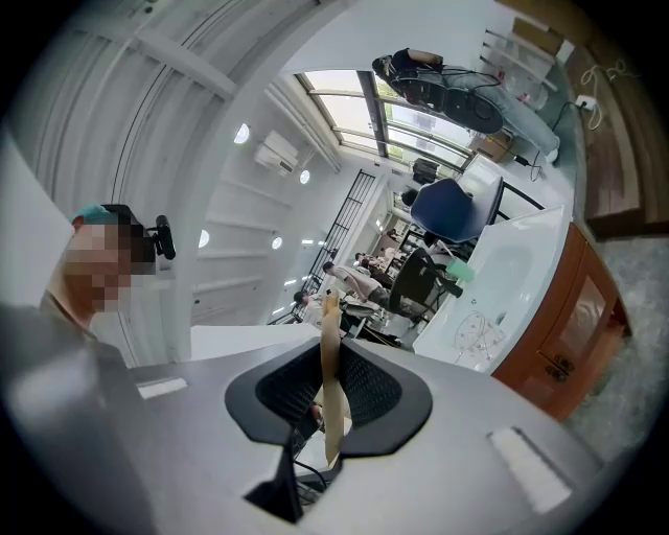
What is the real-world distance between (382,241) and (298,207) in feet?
11.851

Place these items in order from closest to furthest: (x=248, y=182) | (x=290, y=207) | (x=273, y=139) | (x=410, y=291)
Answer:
(x=410, y=291) → (x=273, y=139) → (x=248, y=182) → (x=290, y=207)

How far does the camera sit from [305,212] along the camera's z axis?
6295mm

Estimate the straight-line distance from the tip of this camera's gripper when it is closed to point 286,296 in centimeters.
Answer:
728.5

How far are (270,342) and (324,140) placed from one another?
21.348ft

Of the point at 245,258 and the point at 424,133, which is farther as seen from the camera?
the point at 245,258

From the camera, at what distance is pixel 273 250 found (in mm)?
6220

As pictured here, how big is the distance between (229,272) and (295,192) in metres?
3.860

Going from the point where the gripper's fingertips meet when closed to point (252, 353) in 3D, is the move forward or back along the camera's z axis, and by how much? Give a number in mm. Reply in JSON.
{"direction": "back", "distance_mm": 36}

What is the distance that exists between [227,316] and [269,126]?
23.117 feet

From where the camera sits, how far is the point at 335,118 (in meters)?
3.805

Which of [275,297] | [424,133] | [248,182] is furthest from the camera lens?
[275,297]

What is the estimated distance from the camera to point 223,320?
5659 mm

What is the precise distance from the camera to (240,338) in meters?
3.225

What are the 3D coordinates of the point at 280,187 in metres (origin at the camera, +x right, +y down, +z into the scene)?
(-1.938, -2.626, 5.105)

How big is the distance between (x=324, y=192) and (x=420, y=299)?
6.431 m

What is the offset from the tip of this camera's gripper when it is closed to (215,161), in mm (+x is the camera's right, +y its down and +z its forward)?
(-1028, -923, 927)

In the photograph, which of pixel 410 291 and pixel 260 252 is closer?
pixel 410 291

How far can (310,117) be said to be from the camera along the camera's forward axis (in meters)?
3.740

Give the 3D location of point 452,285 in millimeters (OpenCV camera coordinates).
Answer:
(437, 89, 513)

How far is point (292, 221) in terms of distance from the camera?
20.102 feet

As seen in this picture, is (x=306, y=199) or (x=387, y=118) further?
(x=306, y=199)

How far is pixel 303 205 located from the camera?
619.9 cm

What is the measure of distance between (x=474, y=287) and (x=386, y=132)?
479.1cm

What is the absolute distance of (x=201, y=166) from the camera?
0.950 metres

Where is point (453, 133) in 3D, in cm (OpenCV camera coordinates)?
(246.0, -270.6, 229.5)

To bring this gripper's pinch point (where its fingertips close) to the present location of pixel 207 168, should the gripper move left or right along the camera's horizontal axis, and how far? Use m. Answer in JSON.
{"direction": "left", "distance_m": 1.082}
